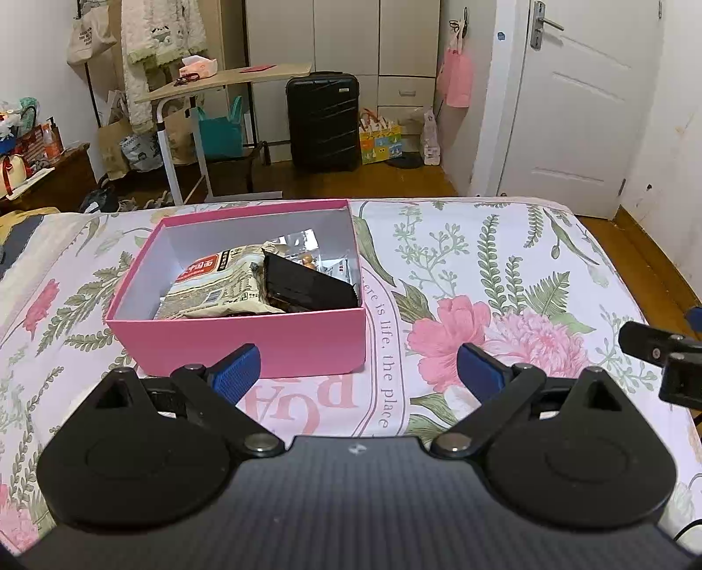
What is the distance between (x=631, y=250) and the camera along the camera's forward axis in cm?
127.9

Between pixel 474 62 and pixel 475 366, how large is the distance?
1.49 metres

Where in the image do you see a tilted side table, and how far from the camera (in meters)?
(219, 83), 0.826 meters

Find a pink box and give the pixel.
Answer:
(246,335)

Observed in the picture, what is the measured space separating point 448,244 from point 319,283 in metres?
0.26

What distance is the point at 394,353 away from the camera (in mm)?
375

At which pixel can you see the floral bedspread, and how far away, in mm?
(482, 272), 473 mm

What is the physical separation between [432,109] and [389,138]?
0.980ft

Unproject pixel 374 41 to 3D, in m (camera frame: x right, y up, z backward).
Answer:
(0.107, 1.222, -1.426)

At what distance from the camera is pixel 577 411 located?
59 millimetres

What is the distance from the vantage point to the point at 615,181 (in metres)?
1.30

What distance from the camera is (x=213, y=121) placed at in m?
1.33

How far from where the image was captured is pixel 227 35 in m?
1.30

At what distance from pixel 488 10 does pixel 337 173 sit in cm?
114.0

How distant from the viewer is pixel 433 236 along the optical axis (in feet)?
1.77

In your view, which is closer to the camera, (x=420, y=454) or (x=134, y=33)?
(x=420, y=454)

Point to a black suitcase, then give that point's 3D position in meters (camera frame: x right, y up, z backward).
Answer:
(322, 120), at (-0.156, 0.752, -1.503)

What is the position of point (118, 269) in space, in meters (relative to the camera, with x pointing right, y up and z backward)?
(-0.428, 0.004, -0.485)

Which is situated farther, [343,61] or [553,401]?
[343,61]

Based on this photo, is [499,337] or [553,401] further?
[499,337]

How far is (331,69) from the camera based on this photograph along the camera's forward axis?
1.51 metres

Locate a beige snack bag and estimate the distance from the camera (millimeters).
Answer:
[219, 287], 334 millimeters

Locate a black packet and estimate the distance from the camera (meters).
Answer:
(306, 287), 0.339 meters
